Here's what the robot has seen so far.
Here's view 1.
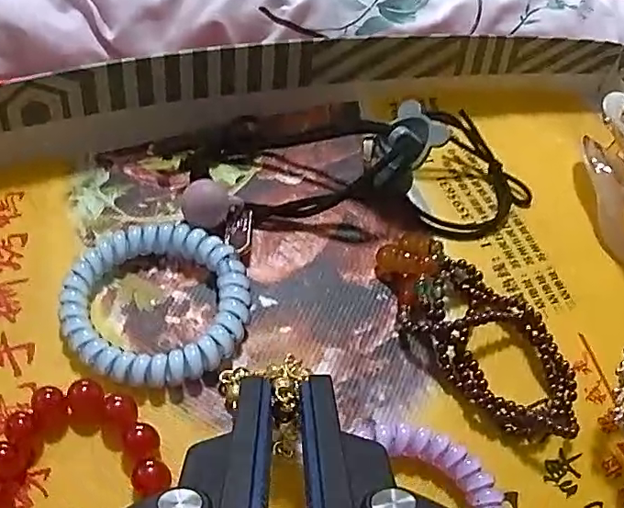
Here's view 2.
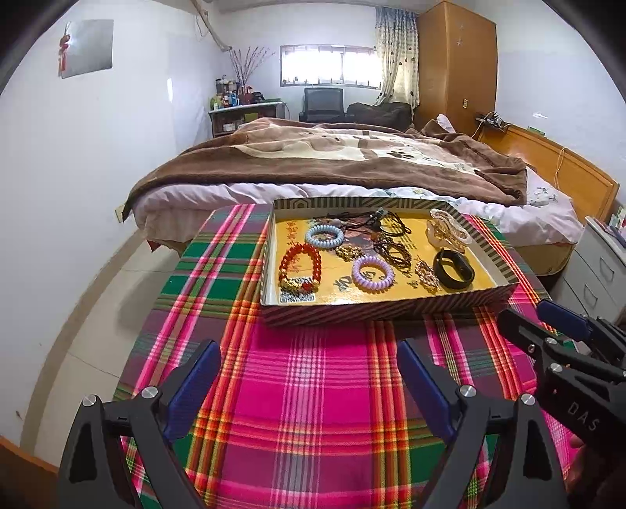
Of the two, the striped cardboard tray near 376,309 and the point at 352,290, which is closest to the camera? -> striped cardboard tray near 376,309
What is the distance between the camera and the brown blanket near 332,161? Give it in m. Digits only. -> 0.813
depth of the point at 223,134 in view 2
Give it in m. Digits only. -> 2.102
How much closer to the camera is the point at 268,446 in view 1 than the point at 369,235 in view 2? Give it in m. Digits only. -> 0.252
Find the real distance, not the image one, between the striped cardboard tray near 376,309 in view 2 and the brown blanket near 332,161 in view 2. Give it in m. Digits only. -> 0.742
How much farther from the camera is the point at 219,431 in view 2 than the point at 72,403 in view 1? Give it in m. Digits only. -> 0.021
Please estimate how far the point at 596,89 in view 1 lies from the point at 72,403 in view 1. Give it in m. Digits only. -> 0.282
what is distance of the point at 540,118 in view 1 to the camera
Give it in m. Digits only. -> 0.247
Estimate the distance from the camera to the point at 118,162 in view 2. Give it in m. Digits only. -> 0.961
